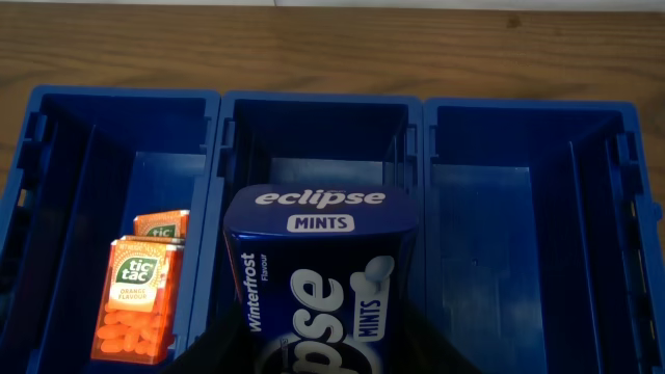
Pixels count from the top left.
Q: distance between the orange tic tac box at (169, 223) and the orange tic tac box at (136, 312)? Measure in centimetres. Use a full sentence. Going straight from the orange tic tac box at (169, 223) to the orange tic tac box at (136, 312) covers 5.4 cm.
